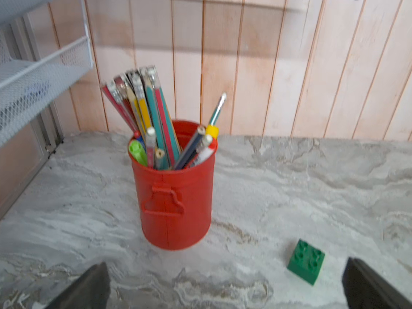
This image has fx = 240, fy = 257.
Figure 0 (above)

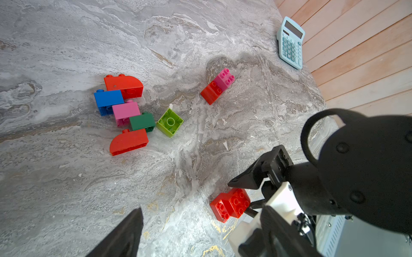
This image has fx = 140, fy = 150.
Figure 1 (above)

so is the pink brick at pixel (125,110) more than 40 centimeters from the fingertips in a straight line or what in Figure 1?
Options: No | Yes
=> No
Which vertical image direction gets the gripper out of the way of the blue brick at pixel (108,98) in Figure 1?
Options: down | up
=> down
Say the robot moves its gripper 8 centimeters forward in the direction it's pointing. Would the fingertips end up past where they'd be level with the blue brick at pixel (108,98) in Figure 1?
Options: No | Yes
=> No
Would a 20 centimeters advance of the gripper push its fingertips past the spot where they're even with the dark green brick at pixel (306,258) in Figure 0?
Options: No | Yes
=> Yes
